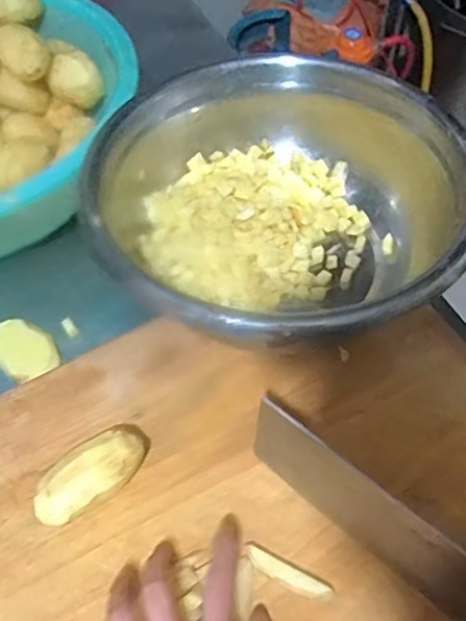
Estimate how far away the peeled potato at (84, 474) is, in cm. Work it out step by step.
Edge pixels: (33, 511), (146, 435)
True size ≈ 10.0 cm
Size in the image = √((146 − 33)² + (511 − 435)²) = 136 px
Focal length ≈ 600 px
Depth = focal length × true size ÷ size in the image = 600 × 10.0 ÷ 136 = 44.1 cm
